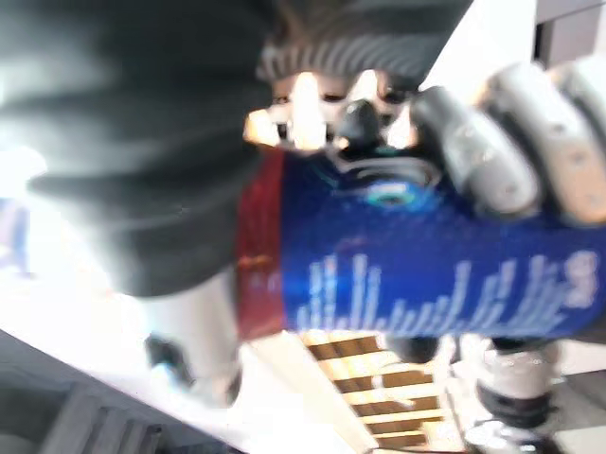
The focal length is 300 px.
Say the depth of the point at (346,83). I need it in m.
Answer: 0.098
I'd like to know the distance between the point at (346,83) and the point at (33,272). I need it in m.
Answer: 0.170
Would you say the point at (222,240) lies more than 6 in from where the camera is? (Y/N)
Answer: N
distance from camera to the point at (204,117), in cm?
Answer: 6.1
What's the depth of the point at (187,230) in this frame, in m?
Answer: 0.073
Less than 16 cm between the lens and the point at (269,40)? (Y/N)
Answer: Y
